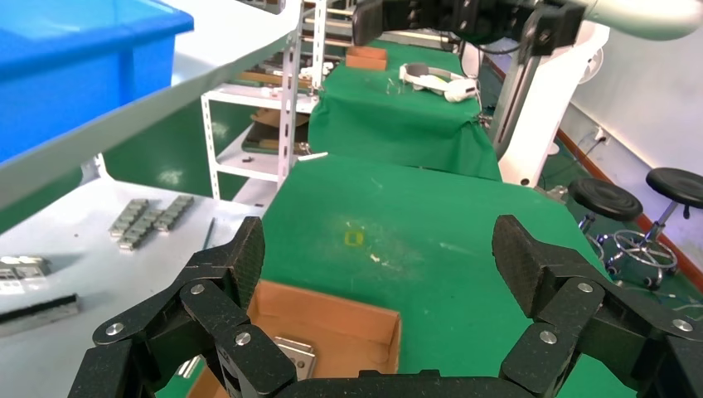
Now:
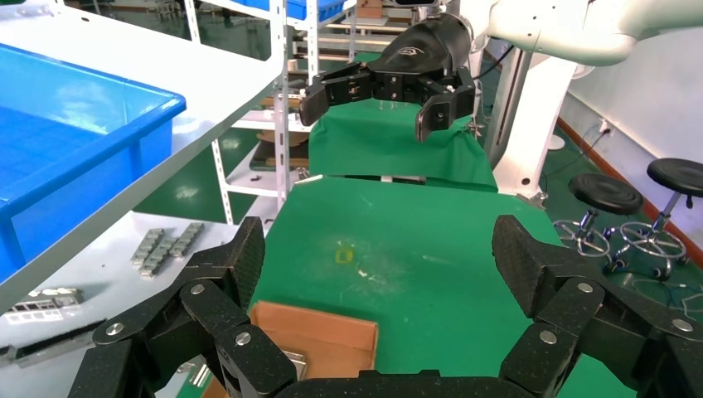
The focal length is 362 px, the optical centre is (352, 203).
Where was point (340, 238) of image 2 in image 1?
[348, 219]
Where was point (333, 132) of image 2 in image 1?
[336, 114]
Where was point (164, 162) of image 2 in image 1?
[161, 91]
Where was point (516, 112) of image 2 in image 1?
[521, 110]
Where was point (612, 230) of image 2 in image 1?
[604, 237]
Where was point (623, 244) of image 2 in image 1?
[615, 251]
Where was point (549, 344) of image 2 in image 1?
on the gripper
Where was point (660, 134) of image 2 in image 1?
[657, 145]
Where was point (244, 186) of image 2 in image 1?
[235, 166]
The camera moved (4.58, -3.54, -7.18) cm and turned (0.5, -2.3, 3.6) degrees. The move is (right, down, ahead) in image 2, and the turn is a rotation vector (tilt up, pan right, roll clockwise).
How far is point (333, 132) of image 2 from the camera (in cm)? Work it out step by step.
Match in image 1: (336, 114)
Lens distortion: small
Corrected for the turn = (336, 114) rotated by (-0.5, 2.3, -3.6) degrees = (345, 118)
Shift in y = 118 - 132 = -14 px
Pixels from centre = 118 - 203 = -85 px
Depth = (focal length × move down - pixels from centre × move ahead) / shift = (362 × (-3.54) - (-85) × (-7.18)) / (-14) = (-1281.48 - 610.3) / (-14) = -1891.78 / (-14) = 135.1 cm
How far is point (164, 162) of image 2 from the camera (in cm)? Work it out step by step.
Match in image 1: (161, 91)
Lens distortion: small
Corrected for the turn = (161, 91) rotated by (-0.5, 2.3, -3.6) degrees = (173, 108)
Shift in y = 108 - 162 = -54 px
Pixels from centre = 108 - 203 = -95 px
Depth = (focal length × move down - pixels from centre × move ahead) / shift = (362 × (-3.54) - (-95) × (-7.18)) / (-54) = (-1281.48 - 682.1) / (-54) = -1963.58 / (-54) = 36.4 cm
